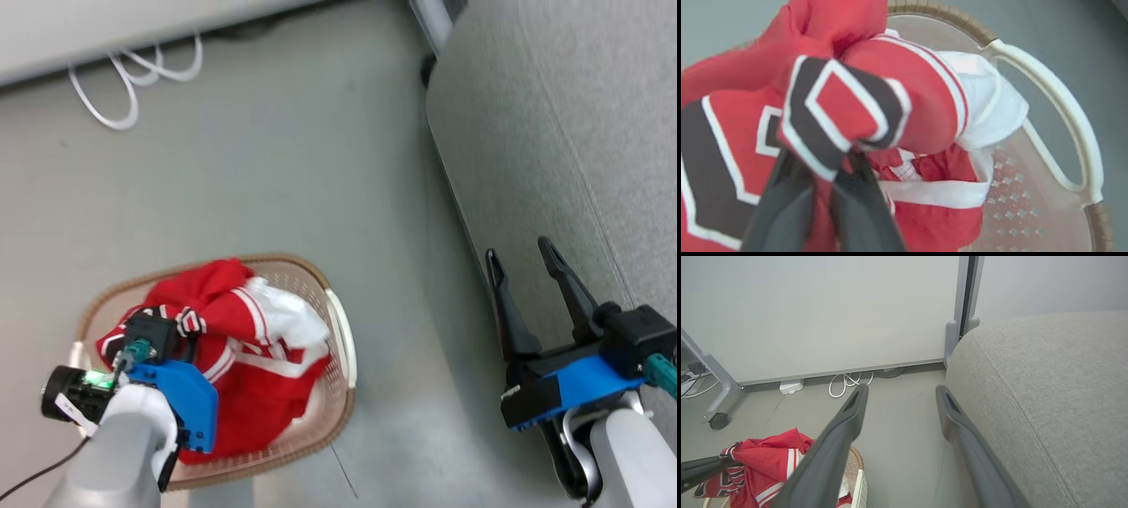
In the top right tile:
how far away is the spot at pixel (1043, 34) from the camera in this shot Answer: 46 centimetres
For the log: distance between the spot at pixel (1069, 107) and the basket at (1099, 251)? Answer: 8 centimetres
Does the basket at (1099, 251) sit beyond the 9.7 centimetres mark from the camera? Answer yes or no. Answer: yes
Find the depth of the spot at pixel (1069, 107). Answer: 23 centimetres
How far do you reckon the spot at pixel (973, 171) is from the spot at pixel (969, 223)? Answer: 3 centimetres
